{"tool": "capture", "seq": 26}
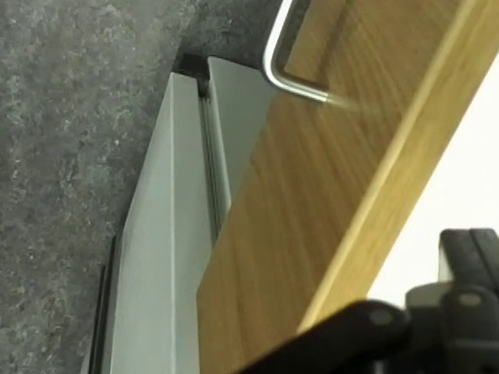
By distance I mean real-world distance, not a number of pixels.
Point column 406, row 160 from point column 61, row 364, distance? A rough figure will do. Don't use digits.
One thousand two hundred eighty-six millimetres.

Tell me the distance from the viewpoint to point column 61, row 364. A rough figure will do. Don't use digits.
One thousand three hundred fifty-eight millimetres.

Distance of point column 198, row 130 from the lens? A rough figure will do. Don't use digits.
Eight hundred one millimetres.

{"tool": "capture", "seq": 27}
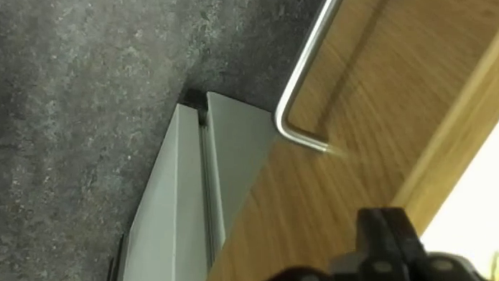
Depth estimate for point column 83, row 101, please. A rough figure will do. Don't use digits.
One thousand forty-six millimetres.

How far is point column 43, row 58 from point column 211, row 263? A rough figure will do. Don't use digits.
Six hundred twenty-four millimetres.

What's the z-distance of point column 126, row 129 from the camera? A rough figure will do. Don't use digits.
One thousand seventy-four millimetres.

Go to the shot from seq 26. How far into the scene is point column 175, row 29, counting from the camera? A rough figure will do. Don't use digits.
One thousand thirty-one millimetres.

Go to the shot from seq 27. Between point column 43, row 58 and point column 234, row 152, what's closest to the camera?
Point column 234, row 152.

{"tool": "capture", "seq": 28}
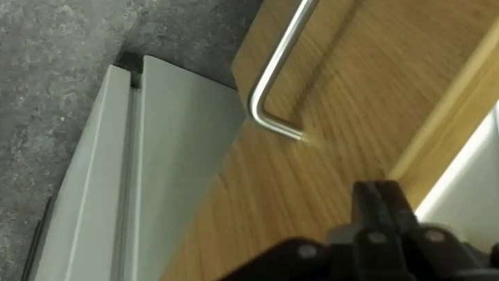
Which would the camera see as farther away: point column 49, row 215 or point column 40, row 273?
Point column 49, row 215.

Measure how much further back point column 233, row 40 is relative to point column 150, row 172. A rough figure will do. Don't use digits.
Three hundred eighty millimetres.

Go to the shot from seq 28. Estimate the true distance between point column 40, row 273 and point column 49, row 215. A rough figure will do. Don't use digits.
Two hundred twenty-eight millimetres.

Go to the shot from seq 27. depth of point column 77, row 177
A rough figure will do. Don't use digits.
One thousand one hundred eleven millimetres.

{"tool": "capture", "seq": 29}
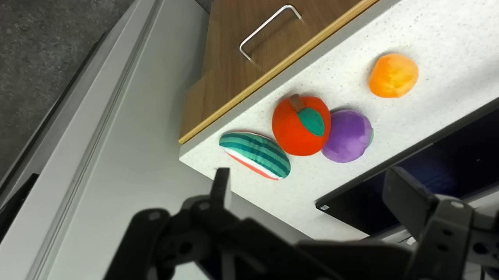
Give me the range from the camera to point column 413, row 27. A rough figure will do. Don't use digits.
Three hundred thirty-three millimetres.

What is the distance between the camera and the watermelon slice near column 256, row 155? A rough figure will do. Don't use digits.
Four hundred thirty-six millimetres.

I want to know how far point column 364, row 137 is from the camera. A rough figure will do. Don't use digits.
Three hundred eighty-four millimetres.

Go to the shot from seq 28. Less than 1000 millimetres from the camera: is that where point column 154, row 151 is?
Yes.

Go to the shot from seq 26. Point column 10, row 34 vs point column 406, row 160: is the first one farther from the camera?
Yes.

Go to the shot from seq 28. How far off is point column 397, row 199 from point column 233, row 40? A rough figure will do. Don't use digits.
Eight hundred ninety millimetres.

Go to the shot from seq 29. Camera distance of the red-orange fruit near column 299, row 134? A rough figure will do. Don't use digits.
Three hundred fifty-five millimetres.

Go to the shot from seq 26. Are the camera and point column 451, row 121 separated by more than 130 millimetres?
Yes.

